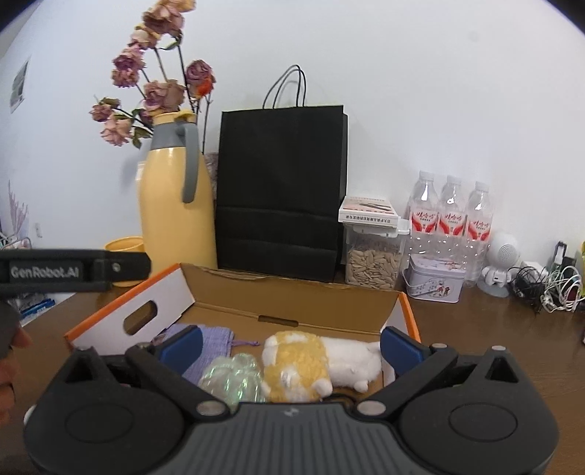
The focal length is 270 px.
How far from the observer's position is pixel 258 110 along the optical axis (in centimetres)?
49.3

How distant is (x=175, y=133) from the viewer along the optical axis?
1.331ft

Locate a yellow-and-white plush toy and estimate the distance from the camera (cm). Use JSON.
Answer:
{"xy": [318, 362], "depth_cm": 19.7}

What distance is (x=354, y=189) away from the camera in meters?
0.577

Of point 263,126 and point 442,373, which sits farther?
point 263,126

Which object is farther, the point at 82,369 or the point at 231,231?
the point at 231,231

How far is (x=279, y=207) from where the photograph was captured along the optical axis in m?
0.517

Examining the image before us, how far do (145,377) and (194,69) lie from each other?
51.3 cm

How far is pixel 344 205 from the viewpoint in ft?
1.549

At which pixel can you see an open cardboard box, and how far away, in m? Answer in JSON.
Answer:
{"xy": [292, 296], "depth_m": 0.369}

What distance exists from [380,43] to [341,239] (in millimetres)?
451

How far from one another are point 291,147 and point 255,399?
1.369 ft

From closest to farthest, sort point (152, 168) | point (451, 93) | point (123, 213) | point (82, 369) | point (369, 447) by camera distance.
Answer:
point (369, 447) < point (82, 369) < point (152, 168) < point (451, 93) < point (123, 213)

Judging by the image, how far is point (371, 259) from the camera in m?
0.468

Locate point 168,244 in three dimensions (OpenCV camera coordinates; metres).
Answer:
(-0.208, 0.009, 0.429)

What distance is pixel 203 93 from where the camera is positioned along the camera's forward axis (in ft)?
1.249

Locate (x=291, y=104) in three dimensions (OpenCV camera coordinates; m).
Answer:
(-0.002, -0.299, 0.564)

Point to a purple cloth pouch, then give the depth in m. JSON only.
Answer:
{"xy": [215, 340], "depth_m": 0.311}

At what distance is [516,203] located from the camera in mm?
466

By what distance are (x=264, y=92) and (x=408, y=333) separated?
0.570 metres
